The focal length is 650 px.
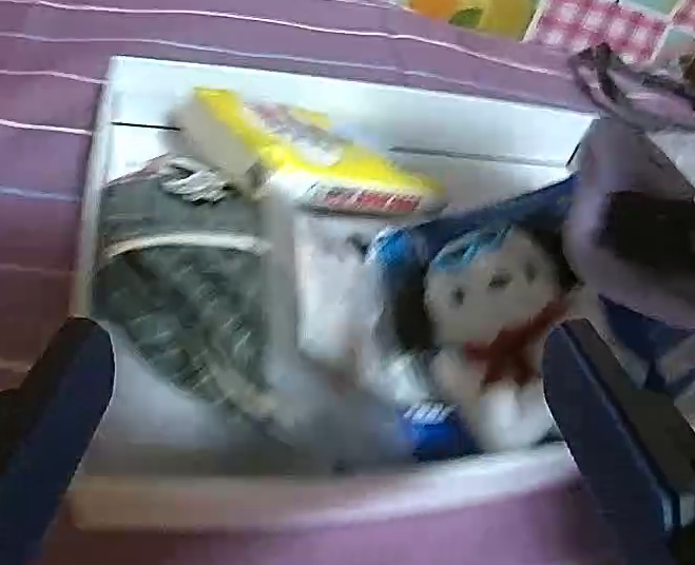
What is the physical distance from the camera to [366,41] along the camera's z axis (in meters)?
0.405

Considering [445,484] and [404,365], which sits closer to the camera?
[445,484]

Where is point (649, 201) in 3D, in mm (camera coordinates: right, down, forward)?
(81, -19, 160)

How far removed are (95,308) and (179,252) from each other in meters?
0.036

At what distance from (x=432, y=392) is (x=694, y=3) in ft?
1.490

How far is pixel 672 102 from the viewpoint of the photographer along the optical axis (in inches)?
18.58

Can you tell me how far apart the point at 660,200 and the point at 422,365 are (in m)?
0.095

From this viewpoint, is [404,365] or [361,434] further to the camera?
[404,365]

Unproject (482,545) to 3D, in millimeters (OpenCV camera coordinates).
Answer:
(45, 91, 204)

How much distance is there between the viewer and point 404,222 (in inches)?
10.37

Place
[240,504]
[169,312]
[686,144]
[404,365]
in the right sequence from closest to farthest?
[240,504]
[169,312]
[404,365]
[686,144]

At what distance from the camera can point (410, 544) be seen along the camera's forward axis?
198mm

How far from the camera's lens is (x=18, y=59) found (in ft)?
0.973

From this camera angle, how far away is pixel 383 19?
0.430m

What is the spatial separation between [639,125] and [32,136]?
38.2cm

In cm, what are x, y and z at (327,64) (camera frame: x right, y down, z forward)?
(-1.2, -13.0, 37.3)

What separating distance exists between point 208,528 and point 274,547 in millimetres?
21

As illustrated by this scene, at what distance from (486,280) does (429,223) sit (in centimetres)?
6.5

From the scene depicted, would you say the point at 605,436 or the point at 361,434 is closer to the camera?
the point at 605,436

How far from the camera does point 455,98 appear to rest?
12.48 inches

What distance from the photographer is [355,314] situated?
7.70 inches

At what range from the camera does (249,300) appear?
0.179 m

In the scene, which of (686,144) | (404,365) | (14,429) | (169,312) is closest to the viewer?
(14,429)
